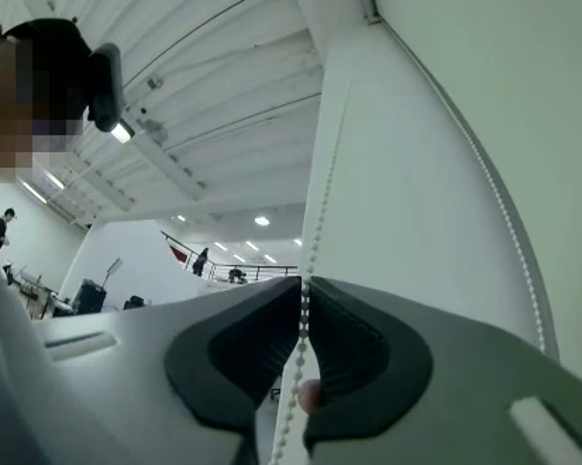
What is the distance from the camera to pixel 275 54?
3.097 feet

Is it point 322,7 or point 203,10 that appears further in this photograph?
point 203,10

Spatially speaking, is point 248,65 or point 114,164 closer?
point 248,65

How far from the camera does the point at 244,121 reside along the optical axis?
1.425 meters

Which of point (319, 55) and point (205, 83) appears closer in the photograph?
point (319, 55)

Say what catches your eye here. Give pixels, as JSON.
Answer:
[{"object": "beads", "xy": [322, 214]}]

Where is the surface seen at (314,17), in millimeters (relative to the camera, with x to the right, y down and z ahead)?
(89, -930, 628)

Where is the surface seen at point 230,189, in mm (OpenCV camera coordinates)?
(-618, -417, 2094)

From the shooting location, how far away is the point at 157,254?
4.320m

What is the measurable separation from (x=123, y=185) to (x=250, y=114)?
2.503 m

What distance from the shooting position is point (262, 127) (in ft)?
4.741

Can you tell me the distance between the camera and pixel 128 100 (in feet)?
4.468

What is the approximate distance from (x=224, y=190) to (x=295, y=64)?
1.450m

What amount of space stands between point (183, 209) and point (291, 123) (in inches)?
66.50

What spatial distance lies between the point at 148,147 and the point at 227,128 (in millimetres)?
874

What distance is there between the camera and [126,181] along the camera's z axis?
2523mm

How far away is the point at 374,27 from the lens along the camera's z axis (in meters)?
0.510

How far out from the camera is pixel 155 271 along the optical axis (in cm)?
428.9
